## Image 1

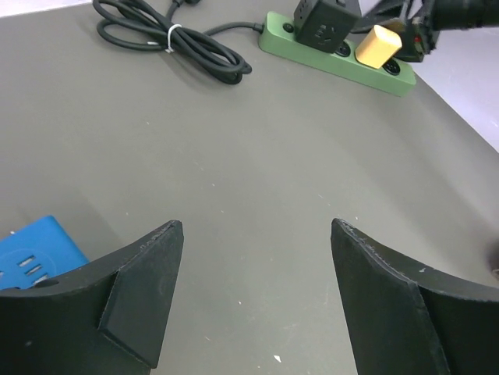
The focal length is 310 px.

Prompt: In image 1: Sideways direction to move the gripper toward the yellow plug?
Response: Right.

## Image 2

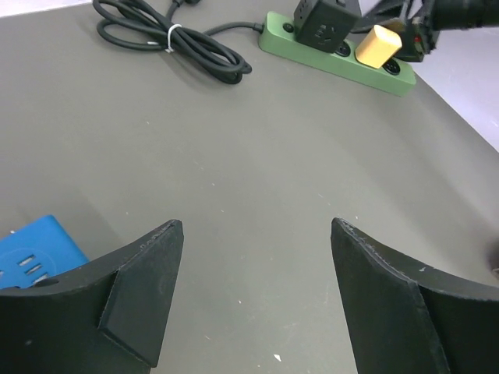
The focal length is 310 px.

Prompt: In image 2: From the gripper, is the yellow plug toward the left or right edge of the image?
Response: Right.

